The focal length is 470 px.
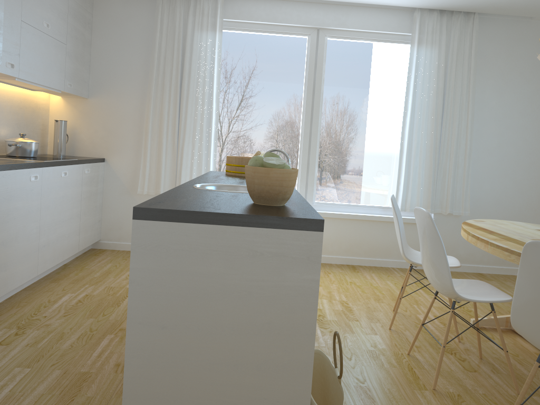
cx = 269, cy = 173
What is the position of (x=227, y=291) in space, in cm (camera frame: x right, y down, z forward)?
(-13, 38, 148)

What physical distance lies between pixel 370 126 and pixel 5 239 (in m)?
3.54

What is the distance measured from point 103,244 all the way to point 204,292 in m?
3.75

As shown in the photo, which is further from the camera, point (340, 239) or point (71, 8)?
point (340, 239)

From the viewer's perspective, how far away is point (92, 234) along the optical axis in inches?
182

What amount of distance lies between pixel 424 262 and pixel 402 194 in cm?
229

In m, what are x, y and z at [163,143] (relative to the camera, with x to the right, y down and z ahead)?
(-1.08, -0.30, 4.74)

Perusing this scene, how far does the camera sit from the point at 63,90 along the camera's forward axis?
4181 millimetres

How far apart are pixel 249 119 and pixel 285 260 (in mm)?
3585

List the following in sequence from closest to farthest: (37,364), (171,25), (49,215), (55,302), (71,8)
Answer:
(37,364) → (55,302) → (49,215) → (71,8) → (171,25)

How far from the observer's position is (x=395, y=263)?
4968 mm

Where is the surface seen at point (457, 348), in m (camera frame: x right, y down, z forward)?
(1.18, 1.10, 2.93)

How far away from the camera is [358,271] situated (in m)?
4.70

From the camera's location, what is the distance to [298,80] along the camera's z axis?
4.94 meters

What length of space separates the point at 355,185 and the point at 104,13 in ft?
10.4

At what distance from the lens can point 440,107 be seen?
4.81 meters

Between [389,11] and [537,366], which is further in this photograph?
[389,11]

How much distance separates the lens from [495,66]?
4.90m

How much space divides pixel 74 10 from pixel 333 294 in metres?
3.45

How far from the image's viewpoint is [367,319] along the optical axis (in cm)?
332

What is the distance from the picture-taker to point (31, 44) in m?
3.57

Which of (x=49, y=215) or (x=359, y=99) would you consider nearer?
(x=49, y=215)

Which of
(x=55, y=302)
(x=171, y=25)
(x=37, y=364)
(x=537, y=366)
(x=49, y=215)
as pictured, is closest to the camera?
(x=537, y=366)
